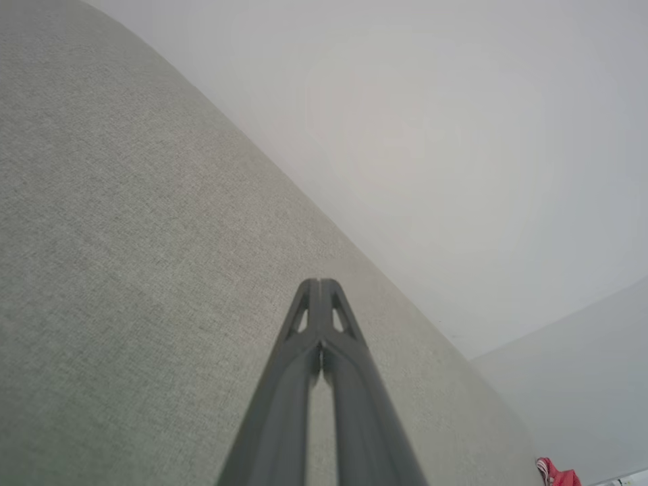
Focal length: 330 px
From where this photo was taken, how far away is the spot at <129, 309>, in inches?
~7.2 in.
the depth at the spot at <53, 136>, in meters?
~0.213 m.
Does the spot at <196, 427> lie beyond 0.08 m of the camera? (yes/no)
Yes.
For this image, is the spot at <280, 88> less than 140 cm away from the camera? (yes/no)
Yes.
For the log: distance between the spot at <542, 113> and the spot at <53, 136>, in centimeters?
~64.6 cm.
